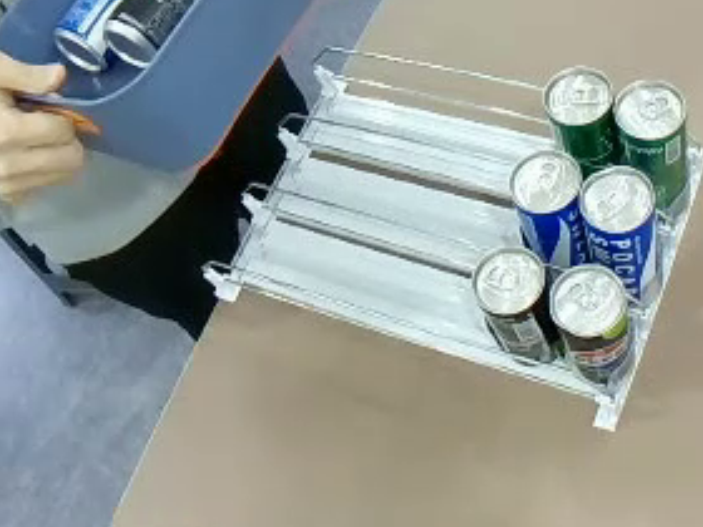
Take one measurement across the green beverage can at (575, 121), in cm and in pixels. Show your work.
Real size ≈ 4.3 cm
Edge pixels: (553, 125), (612, 117)
Size in pixels = √((612 − 553)² + (125 − 117)²) = 60 px
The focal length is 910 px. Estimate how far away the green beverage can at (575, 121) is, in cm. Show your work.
Depth = focal length × real size / size in pixels = 910 × 4.3 / 60 = 65.2 cm
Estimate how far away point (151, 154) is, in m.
0.578
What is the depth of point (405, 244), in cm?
78.2
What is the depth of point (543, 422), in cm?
69.7
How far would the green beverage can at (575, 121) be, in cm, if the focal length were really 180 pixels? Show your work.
Depth = focal length × real size / size in pixels = 180 × 4.3 / 60 = 12.9 cm
